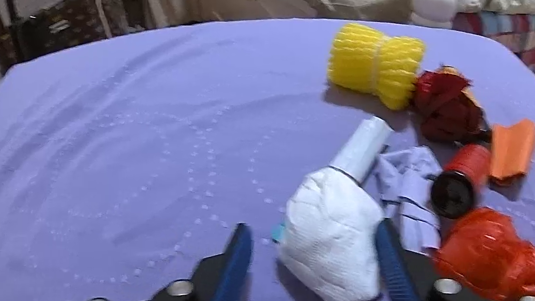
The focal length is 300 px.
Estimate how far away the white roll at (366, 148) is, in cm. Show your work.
Real size ≈ 1.9 cm
Edge pixels: (348, 138), (377, 155)
Size in pixels = √((377 - 348)² + (155 - 138)²) = 34 px
Depth = focal length × real size / size in pixels = 300 × 1.9 / 34 = 16.8 cm
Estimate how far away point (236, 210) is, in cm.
15.2
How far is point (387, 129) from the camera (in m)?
0.180
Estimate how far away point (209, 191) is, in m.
0.160
